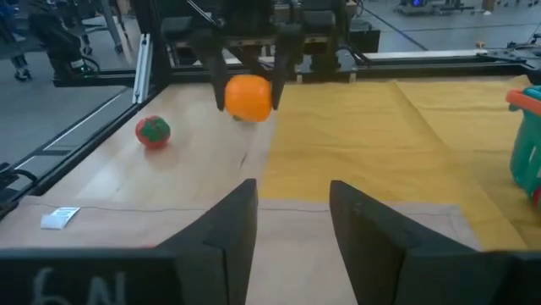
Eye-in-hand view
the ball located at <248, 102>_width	4.7 cm
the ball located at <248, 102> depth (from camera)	27.9 cm
